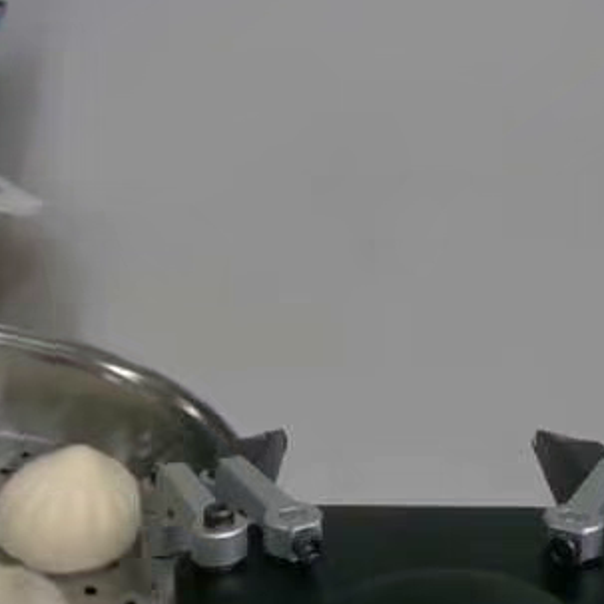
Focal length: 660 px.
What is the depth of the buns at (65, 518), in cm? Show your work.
Physical size ≈ 6.6 cm
Edges: (65, 447), (65, 573)
Apparent size = 573 - 447 = 126 px
Distance = focal length × physical size / apparent size = 660 × 6.6 / 126 = 34.6 cm
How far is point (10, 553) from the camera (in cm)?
33.5
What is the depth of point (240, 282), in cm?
72.1
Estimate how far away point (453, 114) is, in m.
0.559
